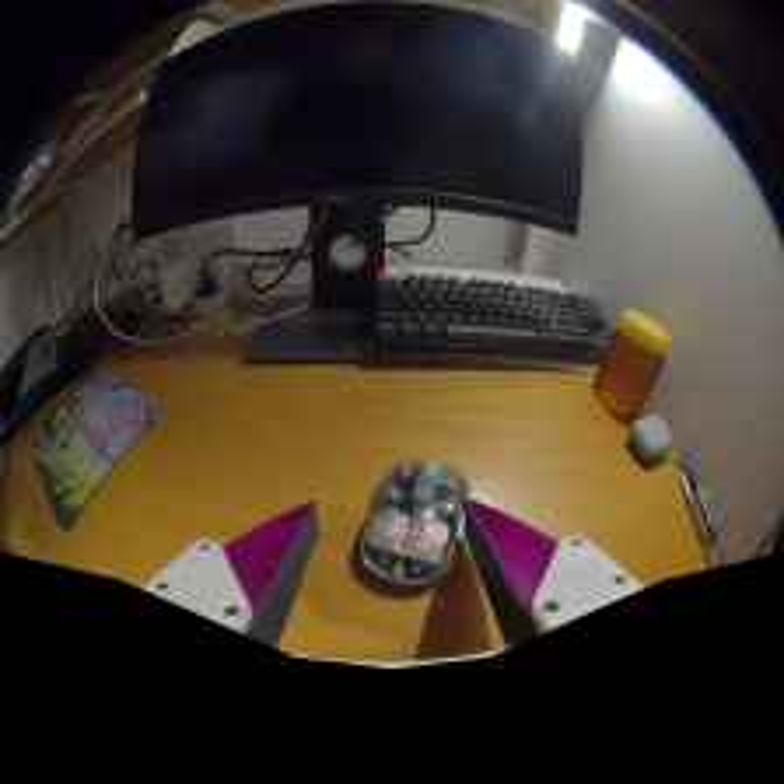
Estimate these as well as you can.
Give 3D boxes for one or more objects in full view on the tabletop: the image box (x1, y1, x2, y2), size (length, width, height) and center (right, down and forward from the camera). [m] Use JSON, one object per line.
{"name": "transparent computer mouse", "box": [360, 458, 469, 584], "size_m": [0.069, 0.053, 0.056], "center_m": [0.013, 0.086, 0.173]}

